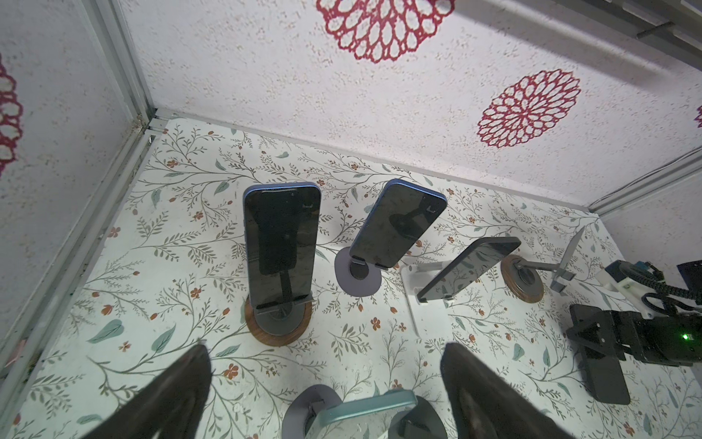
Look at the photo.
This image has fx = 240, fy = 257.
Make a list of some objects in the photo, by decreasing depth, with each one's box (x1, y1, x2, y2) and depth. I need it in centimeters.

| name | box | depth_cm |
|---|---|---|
| phone stand | [501, 228, 585, 303] | 48.8 |
| phone stand | [334, 247, 382, 297] | 40.4 |
| phone stand | [400, 261, 453, 339] | 39.8 |
| phone stand | [244, 271, 312, 346] | 33.5 |
| black smartphone | [417, 237, 521, 302] | 29.6 |
| phone stand | [281, 384, 342, 439] | 29.6 |
| black smartphone | [350, 179, 447, 269] | 28.3 |
| black smartphone | [244, 183, 321, 311] | 22.9 |

